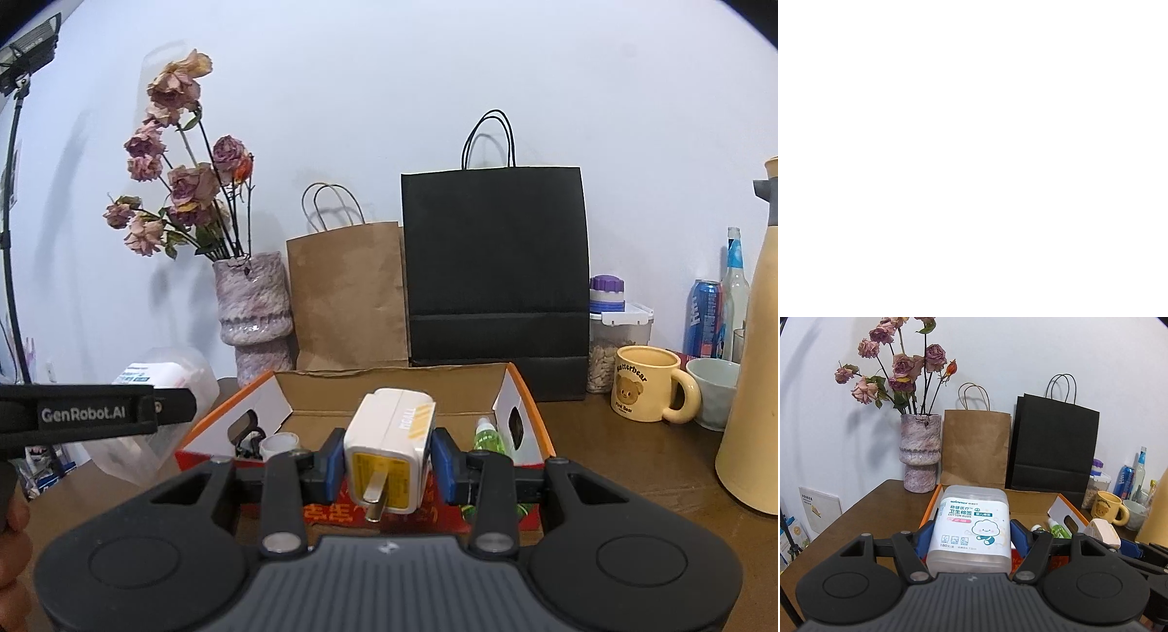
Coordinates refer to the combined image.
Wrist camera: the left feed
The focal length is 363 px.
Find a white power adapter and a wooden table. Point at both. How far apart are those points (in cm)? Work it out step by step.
White power adapter: pixel (389, 446), depth ≈ 12.6 cm
Wooden table: pixel (632, 452), depth ≈ 33.1 cm
Offset in the image plane ≈ 28.6 cm
Depth offset = 33.1 - 12.6 = 20.5 cm
Total distance = √(offset in the image plane² + depth offset²) = √(28.6² + 20.5²) = 35.2 cm
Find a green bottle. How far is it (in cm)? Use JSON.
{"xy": [486, 432], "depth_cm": 36.8}
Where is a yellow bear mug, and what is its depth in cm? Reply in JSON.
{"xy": [641, 383], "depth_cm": 37.9}
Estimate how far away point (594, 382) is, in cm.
48.5
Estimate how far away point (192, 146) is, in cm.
63.1
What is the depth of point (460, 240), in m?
0.47
